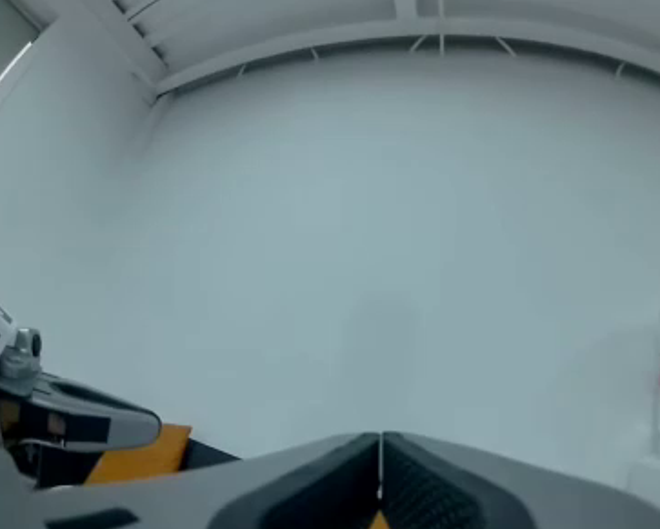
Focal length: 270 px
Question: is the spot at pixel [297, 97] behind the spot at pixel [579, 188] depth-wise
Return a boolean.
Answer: true

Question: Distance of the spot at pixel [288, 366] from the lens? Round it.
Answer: about 92 cm

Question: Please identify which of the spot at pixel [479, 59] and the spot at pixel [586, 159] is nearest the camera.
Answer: the spot at pixel [586, 159]

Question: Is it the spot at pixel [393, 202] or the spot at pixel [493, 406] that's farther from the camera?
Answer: the spot at pixel [393, 202]

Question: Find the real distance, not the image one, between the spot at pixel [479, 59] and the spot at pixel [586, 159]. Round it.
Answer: about 86 cm

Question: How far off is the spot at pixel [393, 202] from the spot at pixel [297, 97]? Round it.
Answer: about 97 cm

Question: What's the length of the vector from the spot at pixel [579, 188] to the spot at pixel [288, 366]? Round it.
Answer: about 130 cm

